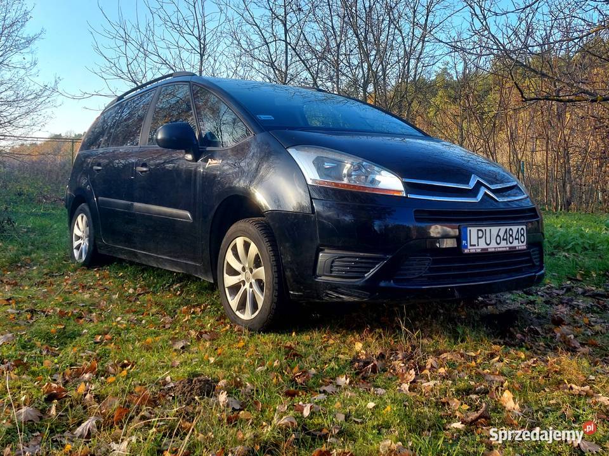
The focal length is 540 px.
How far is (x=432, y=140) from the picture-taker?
4008 millimetres

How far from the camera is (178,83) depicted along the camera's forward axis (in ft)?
14.8

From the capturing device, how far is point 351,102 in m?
4.65

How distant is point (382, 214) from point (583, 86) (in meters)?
4.24

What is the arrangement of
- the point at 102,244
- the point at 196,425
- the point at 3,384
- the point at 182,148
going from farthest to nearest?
the point at 102,244 → the point at 182,148 → the point at 3,384 → the point at 196,425

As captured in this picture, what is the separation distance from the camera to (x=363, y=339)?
3.23 m

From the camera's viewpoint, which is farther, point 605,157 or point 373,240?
point 605,157

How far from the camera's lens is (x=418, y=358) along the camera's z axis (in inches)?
114

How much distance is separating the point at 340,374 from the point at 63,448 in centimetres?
130

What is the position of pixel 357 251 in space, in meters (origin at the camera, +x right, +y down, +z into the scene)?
(0.29, 0.13, 2.92)

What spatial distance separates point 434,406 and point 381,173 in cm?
128

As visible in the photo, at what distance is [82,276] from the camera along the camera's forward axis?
17.2 feet

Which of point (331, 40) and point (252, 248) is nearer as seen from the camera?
point (252, 248)

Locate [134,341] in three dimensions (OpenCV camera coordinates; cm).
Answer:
(-103, 69, 329)

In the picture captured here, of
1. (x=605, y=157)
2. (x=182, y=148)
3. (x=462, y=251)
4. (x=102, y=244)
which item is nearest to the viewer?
(x=462, y=251)

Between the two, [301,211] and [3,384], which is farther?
[301,211]

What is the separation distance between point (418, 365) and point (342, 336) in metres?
0.60

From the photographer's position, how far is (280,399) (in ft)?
7.94

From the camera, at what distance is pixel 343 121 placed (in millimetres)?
4055

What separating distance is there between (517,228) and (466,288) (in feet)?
1.84

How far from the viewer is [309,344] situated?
125 inches

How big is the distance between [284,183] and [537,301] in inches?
95.0

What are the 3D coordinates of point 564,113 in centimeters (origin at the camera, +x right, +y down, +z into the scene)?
(525, -233, 1093)
